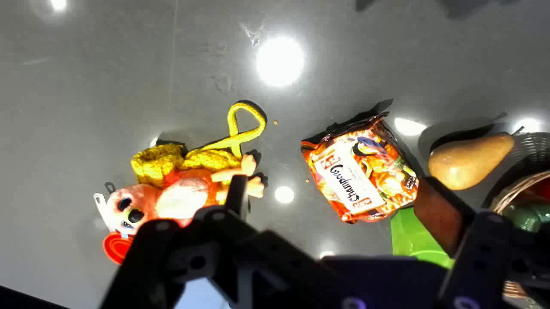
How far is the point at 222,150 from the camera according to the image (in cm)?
52.6

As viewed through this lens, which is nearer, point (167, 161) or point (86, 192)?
point (167, 161)

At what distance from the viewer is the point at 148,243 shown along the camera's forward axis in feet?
0.321

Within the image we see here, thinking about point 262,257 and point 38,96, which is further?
point 38,96

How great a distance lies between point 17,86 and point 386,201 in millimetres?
646

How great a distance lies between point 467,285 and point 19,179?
815 mm

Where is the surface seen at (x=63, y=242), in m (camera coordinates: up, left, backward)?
(-0.200, 0.485, -0.721)

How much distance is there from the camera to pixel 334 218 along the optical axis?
0.550 m

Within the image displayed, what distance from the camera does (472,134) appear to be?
0.445 meters

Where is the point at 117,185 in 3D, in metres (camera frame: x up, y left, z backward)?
(-0.059, 0.307, -0.610)

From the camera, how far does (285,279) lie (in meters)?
0.079

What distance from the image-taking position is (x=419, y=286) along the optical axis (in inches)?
3.36

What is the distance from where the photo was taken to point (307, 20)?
41.6 cm

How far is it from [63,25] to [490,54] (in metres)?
0.604

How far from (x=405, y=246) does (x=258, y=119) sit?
278 millimetres

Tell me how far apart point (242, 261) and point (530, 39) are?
46.3 centimetres

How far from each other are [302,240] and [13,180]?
1.990 ft

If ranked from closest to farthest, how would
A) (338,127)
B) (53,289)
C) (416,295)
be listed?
(416,295) < (338,127) < (53,289)

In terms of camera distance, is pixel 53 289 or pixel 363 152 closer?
pixel 363 152

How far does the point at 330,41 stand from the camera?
1.389ft

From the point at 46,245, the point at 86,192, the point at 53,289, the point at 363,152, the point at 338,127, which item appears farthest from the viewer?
the point at 53,289

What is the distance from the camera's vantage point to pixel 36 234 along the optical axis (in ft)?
2.382

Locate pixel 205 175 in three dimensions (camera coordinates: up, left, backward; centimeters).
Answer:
(-3.2, 11.1, -49.7)
